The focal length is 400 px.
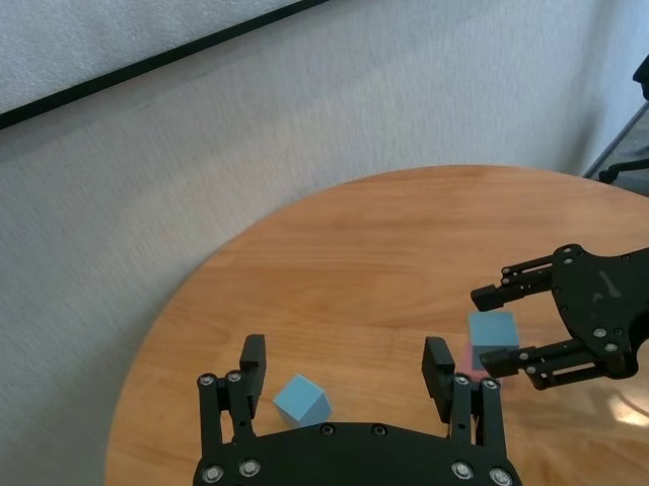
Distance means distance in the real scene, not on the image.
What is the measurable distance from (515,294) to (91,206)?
41.8 cm

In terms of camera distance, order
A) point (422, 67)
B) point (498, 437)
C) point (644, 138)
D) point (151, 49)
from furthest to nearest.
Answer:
point (644, 138) → point (422, 67) → point (151, 49) → point (498, 437)

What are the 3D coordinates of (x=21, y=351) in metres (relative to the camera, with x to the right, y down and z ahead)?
(-0.318, 0.112, 0.421)

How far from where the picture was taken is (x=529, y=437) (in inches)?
10.61

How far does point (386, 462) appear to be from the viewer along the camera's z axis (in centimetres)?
10.3

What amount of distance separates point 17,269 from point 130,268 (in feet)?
0.361

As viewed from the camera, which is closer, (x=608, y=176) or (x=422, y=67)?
(x=422, y=67)

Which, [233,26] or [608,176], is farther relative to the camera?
[608,176]

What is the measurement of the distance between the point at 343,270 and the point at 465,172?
0.241 metres

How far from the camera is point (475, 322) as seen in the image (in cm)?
28.3

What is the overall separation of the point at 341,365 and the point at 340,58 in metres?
0.456

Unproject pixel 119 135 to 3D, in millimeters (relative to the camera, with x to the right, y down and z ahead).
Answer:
(-214, -120, 422)

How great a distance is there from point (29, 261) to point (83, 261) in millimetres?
49

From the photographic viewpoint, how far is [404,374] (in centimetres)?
33.1

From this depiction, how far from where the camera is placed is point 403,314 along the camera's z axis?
15.03 inches

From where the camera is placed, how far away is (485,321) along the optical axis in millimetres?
281

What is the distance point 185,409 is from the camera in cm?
35.4

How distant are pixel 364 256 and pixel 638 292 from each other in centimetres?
27.3

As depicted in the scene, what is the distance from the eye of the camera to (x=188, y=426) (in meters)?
0.340

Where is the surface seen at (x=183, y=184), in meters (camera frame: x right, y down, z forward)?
(-0.168, -0.077, 0.488)

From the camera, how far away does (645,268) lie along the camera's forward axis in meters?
0.227

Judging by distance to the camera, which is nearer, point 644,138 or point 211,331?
point 211,331

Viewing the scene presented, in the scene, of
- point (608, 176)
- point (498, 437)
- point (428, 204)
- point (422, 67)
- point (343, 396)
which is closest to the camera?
point (498, 437)
